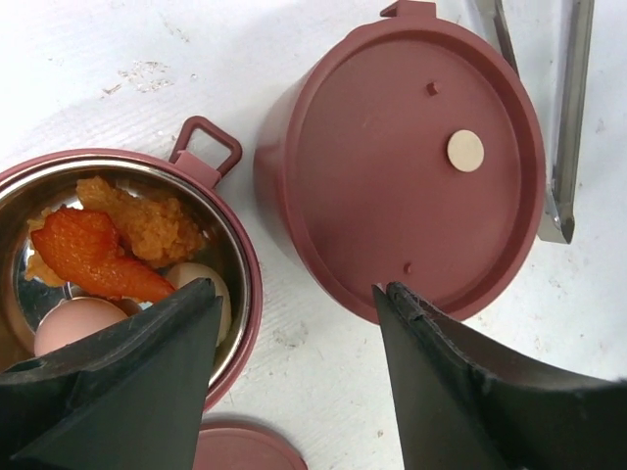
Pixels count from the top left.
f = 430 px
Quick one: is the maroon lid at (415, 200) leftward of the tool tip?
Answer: nope
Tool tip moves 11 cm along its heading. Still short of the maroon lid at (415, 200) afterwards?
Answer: nope
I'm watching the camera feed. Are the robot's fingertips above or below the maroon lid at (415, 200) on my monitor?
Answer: below
